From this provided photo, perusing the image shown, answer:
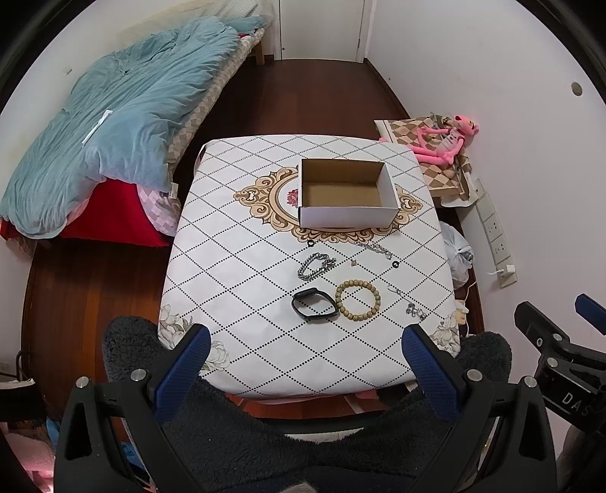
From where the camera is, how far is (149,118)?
0.42m

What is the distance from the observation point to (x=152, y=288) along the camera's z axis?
0.85 m

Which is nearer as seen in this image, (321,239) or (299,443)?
(299,443)

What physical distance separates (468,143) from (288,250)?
0.93 meters

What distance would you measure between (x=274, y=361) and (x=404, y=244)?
1.076 ft

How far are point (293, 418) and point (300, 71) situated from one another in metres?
2.44

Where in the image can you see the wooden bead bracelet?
(357, 300)

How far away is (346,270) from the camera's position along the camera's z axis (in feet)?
1.35

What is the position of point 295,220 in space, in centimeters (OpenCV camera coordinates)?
(-1.7, -7.3, 45.1)

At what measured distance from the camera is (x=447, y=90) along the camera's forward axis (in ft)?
2.52

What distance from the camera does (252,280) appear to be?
15.78 inches

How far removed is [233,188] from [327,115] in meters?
1.17

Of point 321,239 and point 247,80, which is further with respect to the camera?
point 247,80

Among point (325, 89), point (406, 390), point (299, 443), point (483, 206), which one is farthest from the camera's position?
point (325, 89)

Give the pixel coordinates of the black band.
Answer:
(313, 304)

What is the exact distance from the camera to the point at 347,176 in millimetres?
471

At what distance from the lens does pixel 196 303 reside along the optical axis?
14.94 inches

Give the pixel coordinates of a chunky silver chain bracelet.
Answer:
(316, 266)

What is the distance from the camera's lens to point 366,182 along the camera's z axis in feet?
1.59

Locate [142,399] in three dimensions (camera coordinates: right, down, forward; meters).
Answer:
(-0.052, 0.046, 0.051)

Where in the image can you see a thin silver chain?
[411,306]

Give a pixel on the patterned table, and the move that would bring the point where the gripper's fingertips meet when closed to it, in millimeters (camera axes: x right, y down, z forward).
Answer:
(234,288), offset (-123, 20, 263)

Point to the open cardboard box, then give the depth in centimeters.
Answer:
(346, 195), 47.4 centimeters
